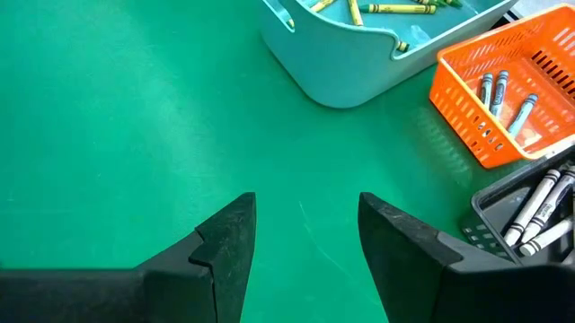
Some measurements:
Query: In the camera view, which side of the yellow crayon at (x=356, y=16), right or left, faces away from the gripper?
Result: right
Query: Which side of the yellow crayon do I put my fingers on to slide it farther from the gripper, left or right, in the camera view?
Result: left
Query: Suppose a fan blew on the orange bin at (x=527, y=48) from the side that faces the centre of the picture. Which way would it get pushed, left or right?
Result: right
